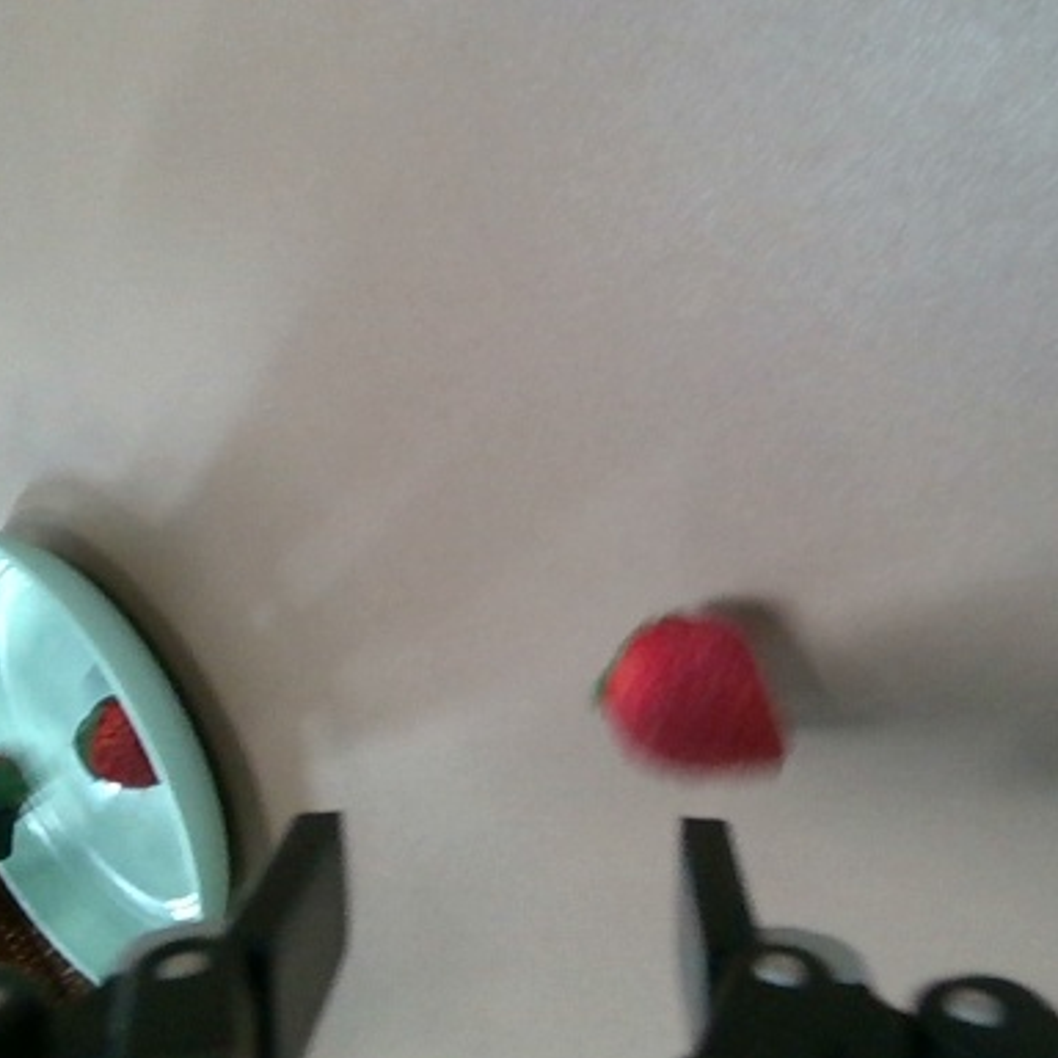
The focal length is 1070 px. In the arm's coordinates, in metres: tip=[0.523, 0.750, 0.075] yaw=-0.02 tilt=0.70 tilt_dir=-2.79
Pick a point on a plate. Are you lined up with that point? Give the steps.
Plate: pixel (59, 786)
Spot straight below the gripper: (742, 684)
Gap right in the picture ~ -0.344 m
Gap up in the picture ~ -0.176 m
Picture right, in the arm's axes = (cos(yaw), sin(yaw)) = (cos(-0.02), sin(-0.02)) = (1.000, -0.020)
Picture up, in the arm's axes = (-sin(yaw), cos(yaw)) = (0.020, 1.000)
Move = gap right * picture right + gap up * picture up = -0.344 * (1.000, -0.020) + (-0.176) * (0.020, 1.000) = (-0.348, -0.169) m
New position = tip + move = (0.523, 0.750) + (-0.348, -0.169) = (0.175, 0.581) m
Distance to move = sqrt((-0.348)**2 + (-0.169)**2) = 0.387 m
Lined up (within 0.02 m)? 0.387 >= 0.02, so no
